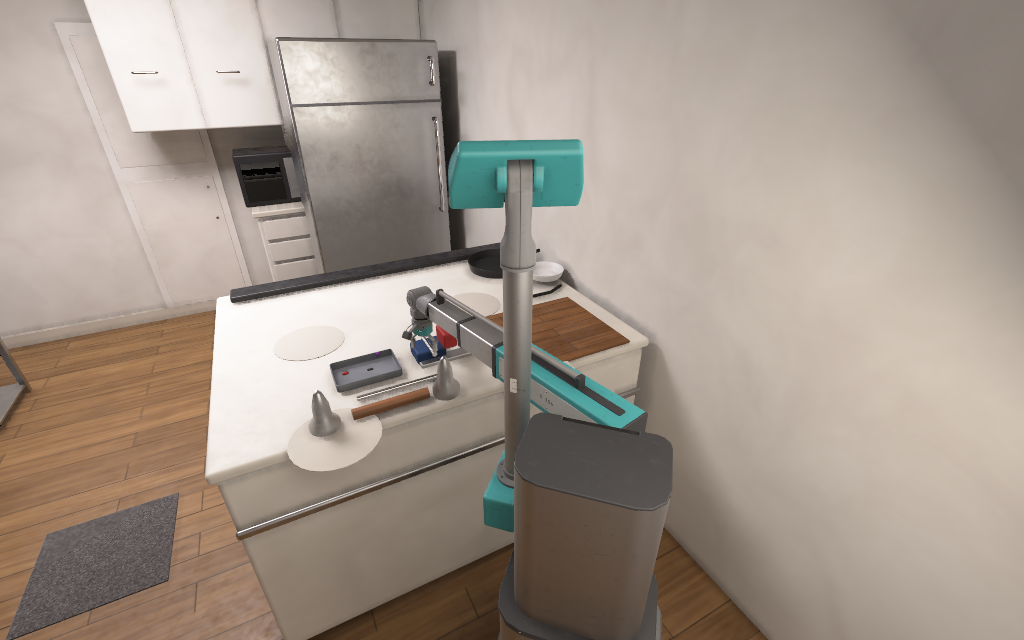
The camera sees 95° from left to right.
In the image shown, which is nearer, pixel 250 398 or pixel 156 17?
pixel 250 398

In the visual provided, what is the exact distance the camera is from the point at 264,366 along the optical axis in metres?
1.681

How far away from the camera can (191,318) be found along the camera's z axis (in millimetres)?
3833

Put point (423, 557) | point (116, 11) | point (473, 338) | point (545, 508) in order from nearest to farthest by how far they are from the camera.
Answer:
point (545, 508)
point (473, 338)
point (423, 557)
point (116, 11)

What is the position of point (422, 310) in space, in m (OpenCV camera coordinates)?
(-0.280, -0.030, 1.469)

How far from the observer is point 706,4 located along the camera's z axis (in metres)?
1.358

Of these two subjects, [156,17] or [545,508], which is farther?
[156,17]

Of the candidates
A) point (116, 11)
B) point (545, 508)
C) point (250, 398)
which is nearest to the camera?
point (545, 508)

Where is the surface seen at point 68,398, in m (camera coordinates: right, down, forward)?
(-2.762, 0.489, 2.924)

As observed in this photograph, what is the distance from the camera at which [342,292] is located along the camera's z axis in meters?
2.219

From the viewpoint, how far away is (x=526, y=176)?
69.7 centimetres

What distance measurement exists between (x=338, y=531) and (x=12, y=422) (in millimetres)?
2623

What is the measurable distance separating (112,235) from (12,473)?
71.14 inches

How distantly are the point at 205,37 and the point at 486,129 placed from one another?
180.7 cm

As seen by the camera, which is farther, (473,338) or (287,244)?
(287,244)

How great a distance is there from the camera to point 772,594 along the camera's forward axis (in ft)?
5.369

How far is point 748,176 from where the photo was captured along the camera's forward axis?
1.362 m

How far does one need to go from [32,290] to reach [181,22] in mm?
2235

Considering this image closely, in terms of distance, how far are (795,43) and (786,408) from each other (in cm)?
99.7

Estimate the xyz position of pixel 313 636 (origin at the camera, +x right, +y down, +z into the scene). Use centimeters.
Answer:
(-71.9, 114.7, 170.2)

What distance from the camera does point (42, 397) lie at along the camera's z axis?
293.3cm

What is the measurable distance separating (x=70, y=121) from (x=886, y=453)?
4612mm

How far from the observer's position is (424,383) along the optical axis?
1.592 m
